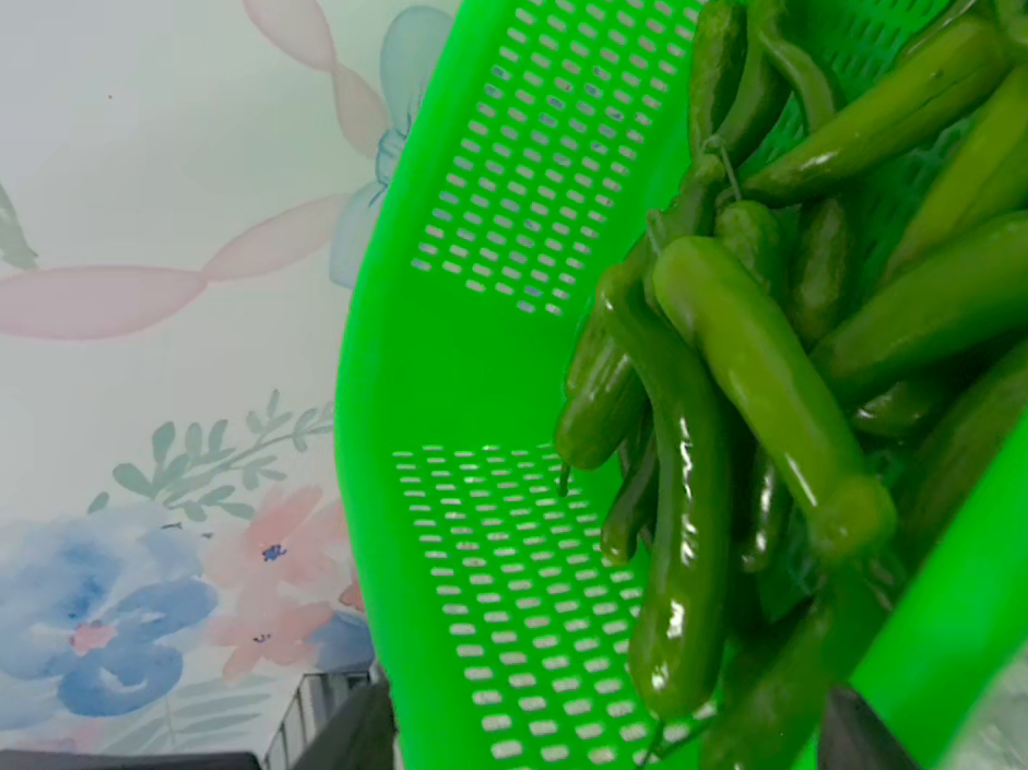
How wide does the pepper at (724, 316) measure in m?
0.018 meters
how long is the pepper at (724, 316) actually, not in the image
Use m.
0.077 meters
